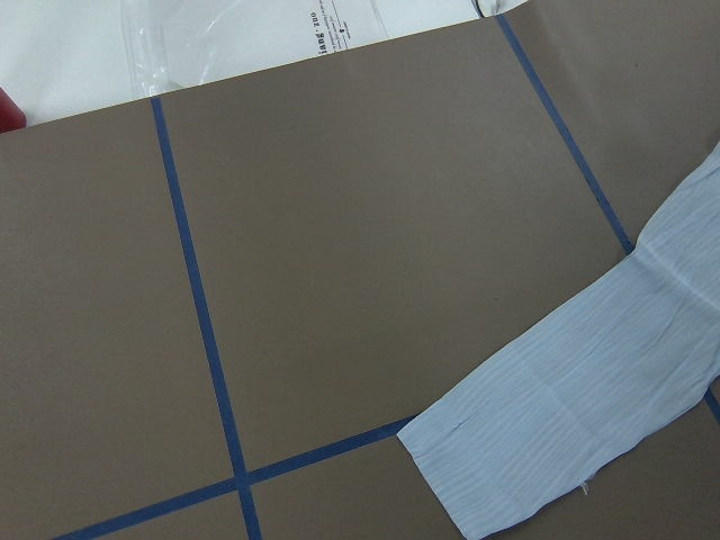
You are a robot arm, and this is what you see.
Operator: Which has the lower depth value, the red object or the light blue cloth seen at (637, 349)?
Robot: the light blue cloth
